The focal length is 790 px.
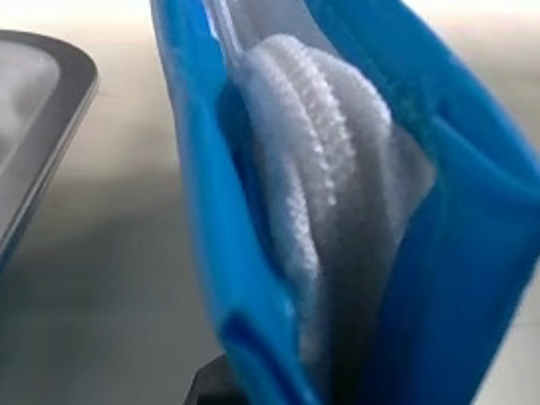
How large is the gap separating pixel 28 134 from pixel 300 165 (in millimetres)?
152

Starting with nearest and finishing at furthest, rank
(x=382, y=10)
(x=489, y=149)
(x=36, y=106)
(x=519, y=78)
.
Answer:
(x=489, y=149) < (x=382, y=10) < (x=36, y=106) < (x=519, y=78)

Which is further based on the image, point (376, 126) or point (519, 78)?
point (519, 78)

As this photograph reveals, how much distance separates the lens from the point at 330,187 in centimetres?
6.6

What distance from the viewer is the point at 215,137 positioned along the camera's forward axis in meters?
0.072

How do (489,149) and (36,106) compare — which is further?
(36,106)

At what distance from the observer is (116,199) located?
213 mm

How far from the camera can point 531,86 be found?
29.5 cm

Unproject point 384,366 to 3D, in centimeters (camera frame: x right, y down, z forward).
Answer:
(0.9, 1.4, 6.5)

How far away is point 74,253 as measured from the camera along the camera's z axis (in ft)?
0.619

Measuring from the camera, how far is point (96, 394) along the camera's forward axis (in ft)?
0.484

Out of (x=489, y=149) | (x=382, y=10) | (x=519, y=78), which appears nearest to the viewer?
(x=489, y=149)

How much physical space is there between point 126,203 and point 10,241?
4.8 centimetres

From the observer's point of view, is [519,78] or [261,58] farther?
[519,78]

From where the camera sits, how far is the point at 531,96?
286mm

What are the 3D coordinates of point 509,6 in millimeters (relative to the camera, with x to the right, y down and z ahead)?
(108, -88, 374)

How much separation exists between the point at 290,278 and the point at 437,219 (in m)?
0.013

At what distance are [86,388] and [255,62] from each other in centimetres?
9.2

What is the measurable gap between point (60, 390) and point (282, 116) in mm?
99

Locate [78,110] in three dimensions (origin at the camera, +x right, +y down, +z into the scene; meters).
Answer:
(-0.053, -0.025, 0.215)

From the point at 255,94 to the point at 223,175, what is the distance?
11 millimetres

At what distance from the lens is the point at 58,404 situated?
0.144 m

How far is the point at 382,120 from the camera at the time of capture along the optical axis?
6.8 cm
